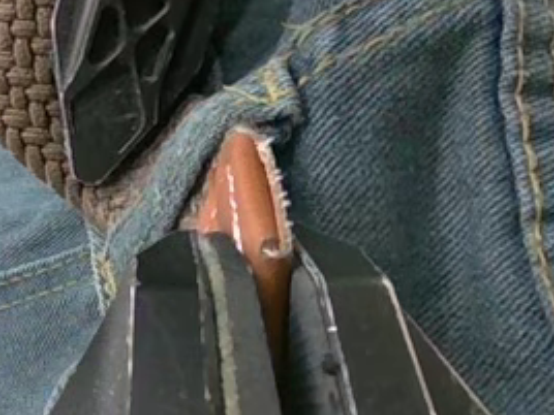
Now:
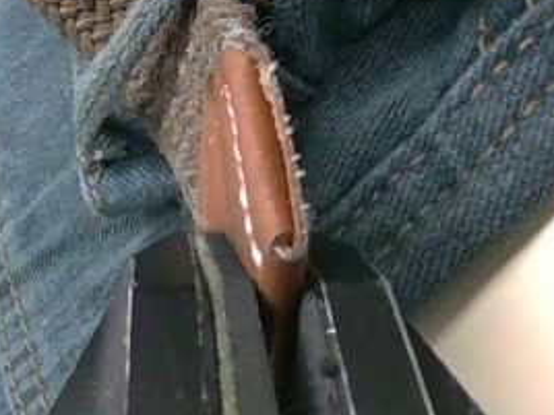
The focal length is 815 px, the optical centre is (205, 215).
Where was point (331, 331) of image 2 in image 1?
on the gripper
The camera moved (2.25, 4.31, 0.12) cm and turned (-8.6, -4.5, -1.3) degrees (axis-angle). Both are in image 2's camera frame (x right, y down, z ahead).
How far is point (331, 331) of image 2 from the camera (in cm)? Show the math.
Same point in image 1: it moves with the camera, so can't triangulate
Estimated depth ≈ 7.2 cm
